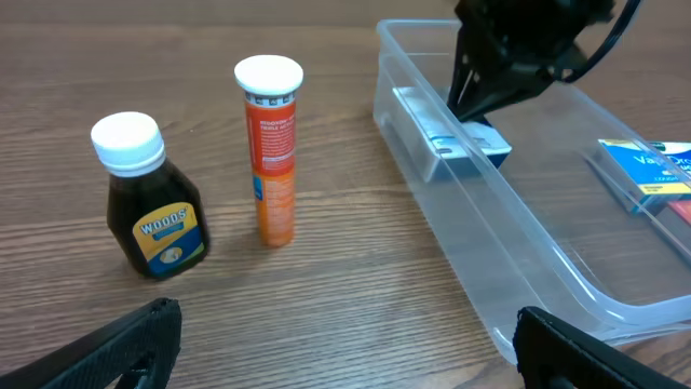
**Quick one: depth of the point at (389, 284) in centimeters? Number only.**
25.3

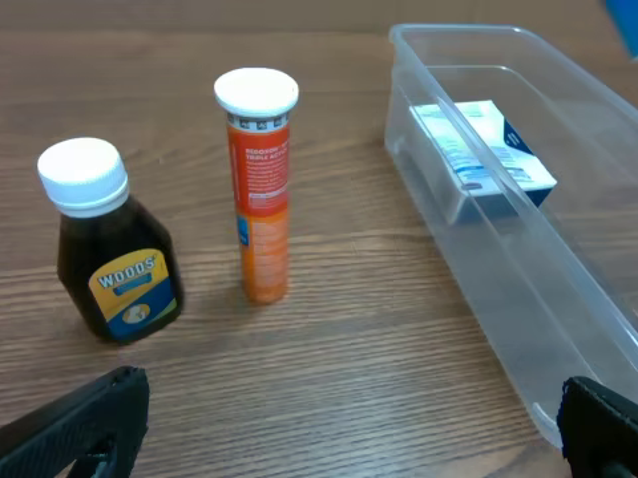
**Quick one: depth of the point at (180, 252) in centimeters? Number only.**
29.2

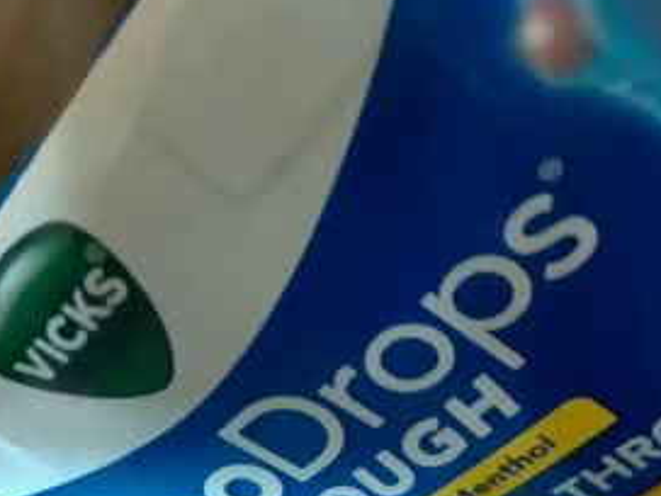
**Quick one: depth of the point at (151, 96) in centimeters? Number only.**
6.5

